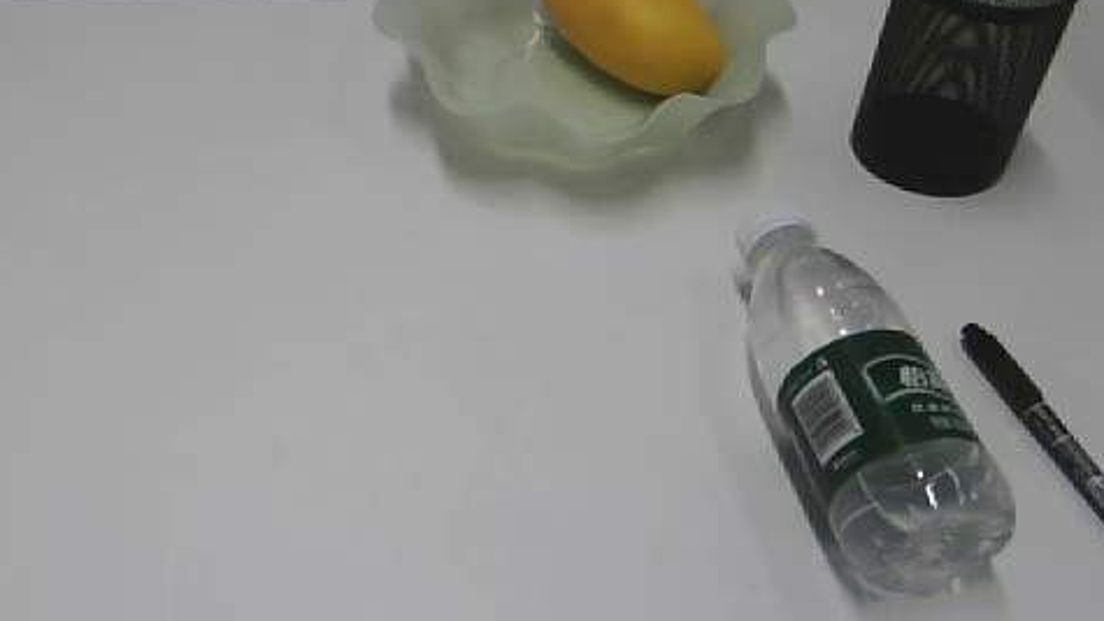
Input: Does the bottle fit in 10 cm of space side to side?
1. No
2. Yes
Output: 2
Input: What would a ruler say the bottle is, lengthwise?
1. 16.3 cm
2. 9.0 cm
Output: 1
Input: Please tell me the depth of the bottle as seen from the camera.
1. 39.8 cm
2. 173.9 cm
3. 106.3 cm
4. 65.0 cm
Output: 1
